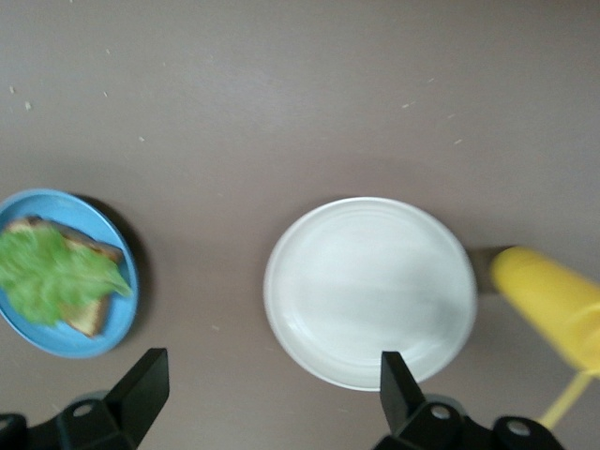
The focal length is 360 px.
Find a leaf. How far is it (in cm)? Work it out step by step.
Location: (44, 274)
Edge pixels: (42, 227), (72, 305)
Span in pixels = √((72 - 42)² + (305 - 227)²) = 84 px
Actual span ≈ 9.1 cm
Depth = focal length × actual span / span in pixels = 360 × 9.1 / 84 = 39.0 cm
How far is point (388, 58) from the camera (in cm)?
32.9
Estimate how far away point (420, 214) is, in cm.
33.4
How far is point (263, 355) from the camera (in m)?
0.411
